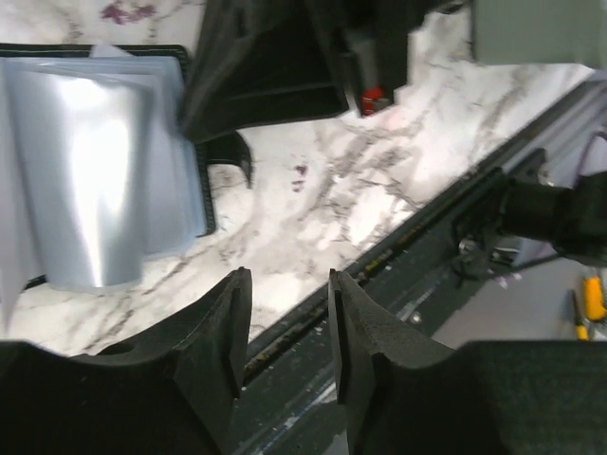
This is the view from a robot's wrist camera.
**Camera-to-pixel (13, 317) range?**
Close to 177mm.

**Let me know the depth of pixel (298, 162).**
About 257mm.

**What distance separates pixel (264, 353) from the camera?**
About 281mm from the camera.

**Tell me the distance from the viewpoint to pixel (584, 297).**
Looks like 721mm.

